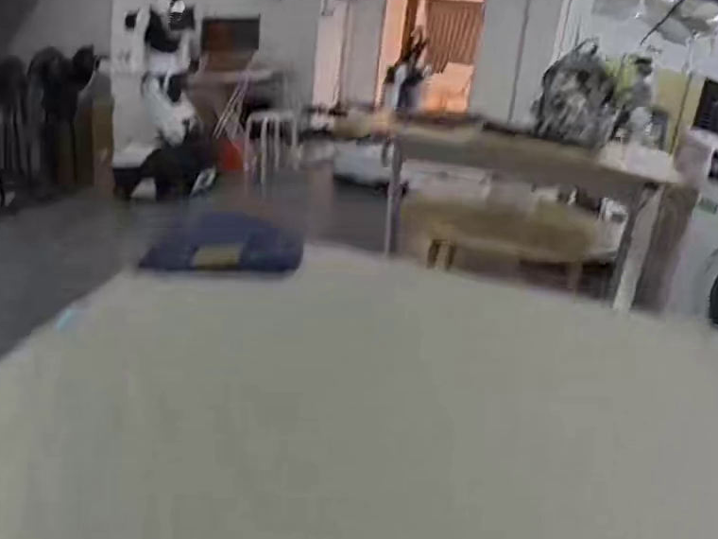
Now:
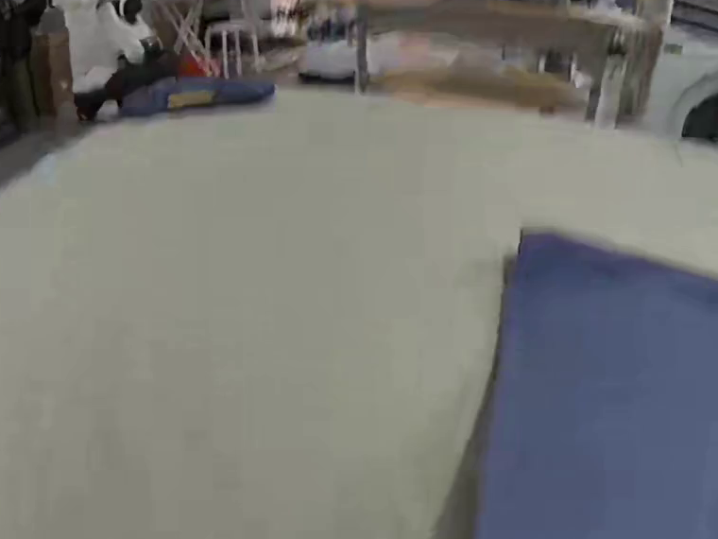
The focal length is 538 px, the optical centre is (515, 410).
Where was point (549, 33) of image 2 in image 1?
[584, 177]
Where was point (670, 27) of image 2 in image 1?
[706, 183]
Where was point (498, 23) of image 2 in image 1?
[534, 163]
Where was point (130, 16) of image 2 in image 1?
[174, 94]
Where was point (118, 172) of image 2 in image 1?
[137, 356]
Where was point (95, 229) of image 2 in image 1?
[113, 445]
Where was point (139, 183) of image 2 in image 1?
[158, 381]
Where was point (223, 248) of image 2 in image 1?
[246, 510]
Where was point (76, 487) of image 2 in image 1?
out of view
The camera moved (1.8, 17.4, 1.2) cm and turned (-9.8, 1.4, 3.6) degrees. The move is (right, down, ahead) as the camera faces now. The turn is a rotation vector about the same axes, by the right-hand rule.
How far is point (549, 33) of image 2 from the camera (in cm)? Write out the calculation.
Match in image 1: (584, 177)
Lens distortion: too large to triangulate
Depth by eye ≈ 128.3 cm
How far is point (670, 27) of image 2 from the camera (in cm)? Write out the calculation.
Match in image 1: (706, 183)
Lens distortion: too large to triangulate
Depth by eye ≈ 113.2 cm
